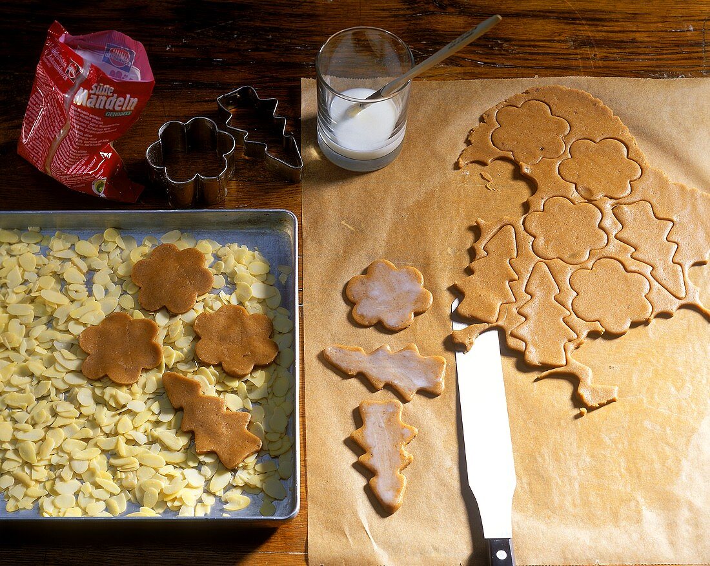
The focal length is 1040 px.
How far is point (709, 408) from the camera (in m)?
0.710
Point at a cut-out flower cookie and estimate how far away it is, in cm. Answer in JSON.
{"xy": [388, 296], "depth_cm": 73.7}
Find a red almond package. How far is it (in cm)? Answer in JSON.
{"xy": [85, 110], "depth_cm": 71.7}
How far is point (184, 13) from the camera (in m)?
0.846
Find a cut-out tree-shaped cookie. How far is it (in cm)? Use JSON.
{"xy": [391, 368], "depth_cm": 71.6}
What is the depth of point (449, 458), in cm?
69.2
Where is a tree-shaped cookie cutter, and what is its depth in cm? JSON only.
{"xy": [260, 147], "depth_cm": 77.8}
